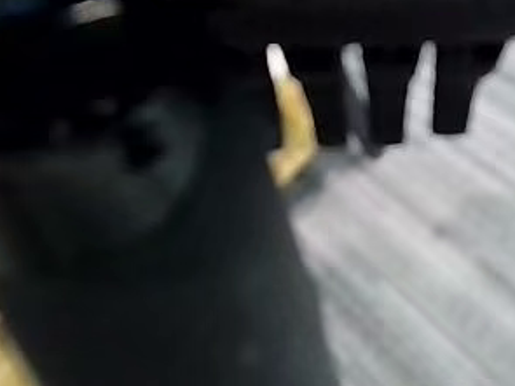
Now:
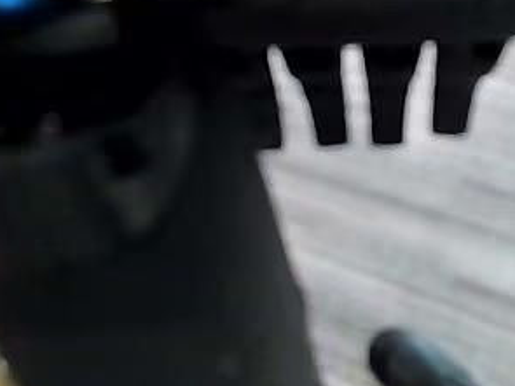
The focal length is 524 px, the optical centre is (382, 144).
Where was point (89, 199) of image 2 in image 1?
on the gripper
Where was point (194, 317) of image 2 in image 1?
on the gripper
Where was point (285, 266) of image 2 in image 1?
on the gripper
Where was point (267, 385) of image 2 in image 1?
on the gripper
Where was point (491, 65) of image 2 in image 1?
on the gripper
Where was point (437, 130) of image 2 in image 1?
on the gripper
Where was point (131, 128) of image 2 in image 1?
on the gripper
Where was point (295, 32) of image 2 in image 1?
on the gripper
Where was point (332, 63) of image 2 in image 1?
on the gripper
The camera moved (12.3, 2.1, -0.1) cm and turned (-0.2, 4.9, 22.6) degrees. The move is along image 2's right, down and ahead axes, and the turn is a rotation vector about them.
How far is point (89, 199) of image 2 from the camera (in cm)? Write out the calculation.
In image 1: it moves with the camera, so can't triangulate
Depth by eye: about 4.6 cm
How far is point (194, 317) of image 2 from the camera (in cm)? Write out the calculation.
In image 1: it moves with the camera, so can't triangulate
Depth by eye: about 5.5 cm
